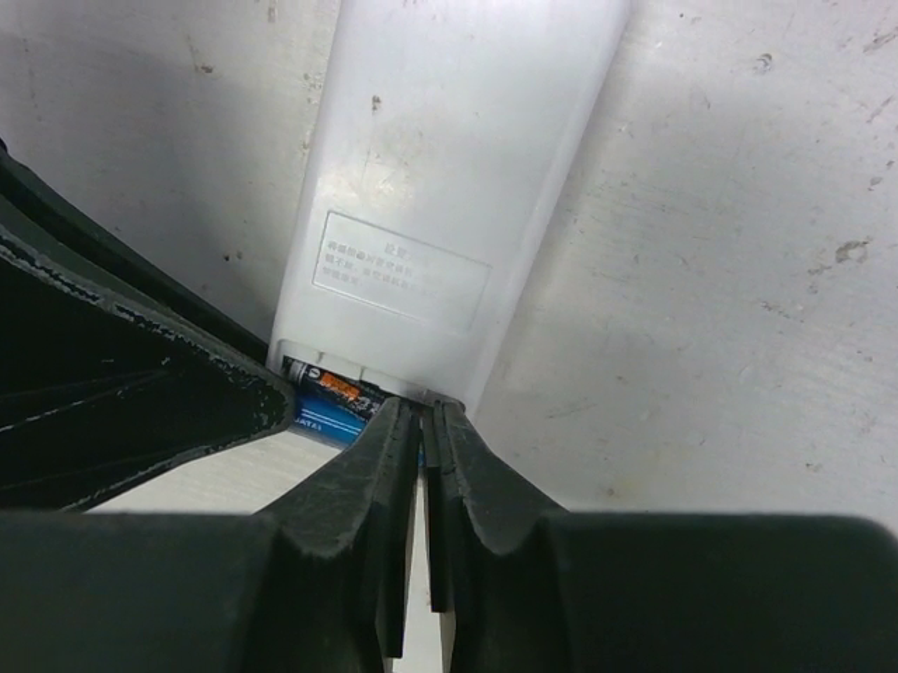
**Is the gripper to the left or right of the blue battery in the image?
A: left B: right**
B

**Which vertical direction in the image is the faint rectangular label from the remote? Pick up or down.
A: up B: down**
B

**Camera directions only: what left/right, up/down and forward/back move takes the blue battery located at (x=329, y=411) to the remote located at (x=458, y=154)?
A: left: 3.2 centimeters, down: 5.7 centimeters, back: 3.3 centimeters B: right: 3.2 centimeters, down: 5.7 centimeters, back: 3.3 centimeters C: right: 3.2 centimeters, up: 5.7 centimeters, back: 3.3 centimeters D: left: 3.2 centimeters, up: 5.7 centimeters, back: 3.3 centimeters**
C

